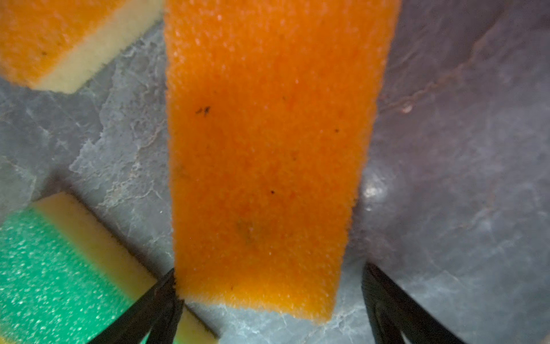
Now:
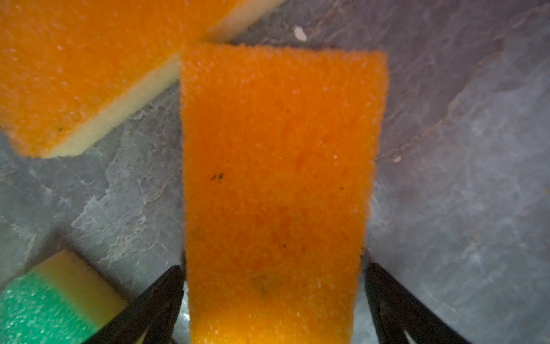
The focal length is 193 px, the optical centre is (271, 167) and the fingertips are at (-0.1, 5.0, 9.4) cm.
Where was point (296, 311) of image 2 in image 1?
[281, 261]
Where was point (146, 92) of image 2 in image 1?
[134, 20]
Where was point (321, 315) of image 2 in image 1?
[306, 267]
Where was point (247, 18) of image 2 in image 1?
out of view
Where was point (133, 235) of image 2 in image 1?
[128, 182]
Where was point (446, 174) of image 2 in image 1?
[462, 128]
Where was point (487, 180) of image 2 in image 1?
[510, 137]
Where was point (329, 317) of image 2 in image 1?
[315, 270]
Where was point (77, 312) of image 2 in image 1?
[75, 250]
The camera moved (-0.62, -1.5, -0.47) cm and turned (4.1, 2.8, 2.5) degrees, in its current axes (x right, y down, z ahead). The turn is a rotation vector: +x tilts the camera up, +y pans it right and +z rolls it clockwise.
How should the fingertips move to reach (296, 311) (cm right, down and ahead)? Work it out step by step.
Same point in image 1: (281, 261)
Lens distortion: small, but non-square pixels can throw off triangulation
Estimated depth ≈ 8.6 cm
Right of the camera ≈ 1.1 cm
Down from the camera ≈ 6.0 cm
Offset = (right, down, depth) - fingertips = (1.1, 6.0, 8.6) - (-0.1, 5.0, 9.4) = (1.2, 1.0, -0.8) cm
Would closing now pinch that exact spot? yes
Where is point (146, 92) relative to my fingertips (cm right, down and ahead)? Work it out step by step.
Same point in image 1: (134, 20)
Lens distortion: small
Corrected for the turn = (134, 20) rotated by (-4.1, -2.8, -2.5) degrees = (121, 42)
Parallax in y = 42 - 92 = -50 px
Pixels from centre = 42 - 167 = -125 px
Depth = (focal length · move down - pixels from centre · move ahead) / parallax = (193 · (-1.5) - (-125) · (-0.47)) / (-50) = (-289.5 - 58.75) / (-50) = -348.25 / (-50) = 7.0 cm
Right of the camera ≈ -4.5 cm
Down from the camera ≈ -2.5 cm
Offset = (right, down, depth) - fingertips = (-4.5, -2.5, 7.0) - (-0.1, 5.0, 9.4) = (-4.4, -7.5, -2.4) cm
Would closing now pinch that exact spot? no
